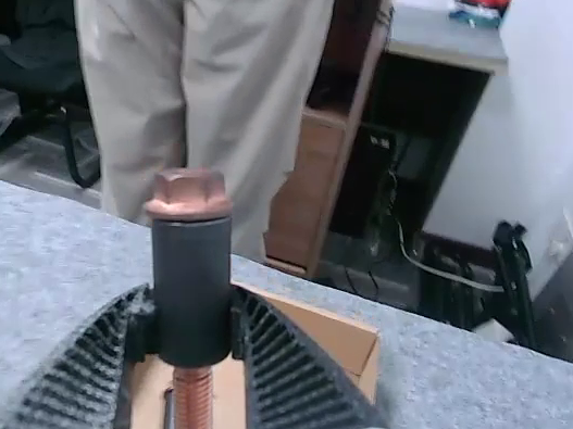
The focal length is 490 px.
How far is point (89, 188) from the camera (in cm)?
159.4
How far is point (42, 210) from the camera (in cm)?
47.4
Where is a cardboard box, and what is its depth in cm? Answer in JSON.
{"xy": [347, 340], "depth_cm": 34.2}
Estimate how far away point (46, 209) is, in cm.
47.6
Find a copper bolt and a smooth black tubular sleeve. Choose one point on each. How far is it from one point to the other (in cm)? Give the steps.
Copper bolt: at (192, 385), depth ≈ 13.1 cm
Smooth black tubular sleeve: at (190, 249), depth ≈ 11.5 cm
Difference in the image plane ≈ 3.7 cm
Depth difference = 13.1 - 11.5 = 1.6 cm
Distance = √(difference in the image plane² + depth difference²) = √(3.7² + 1.6²) = 4.0 cm
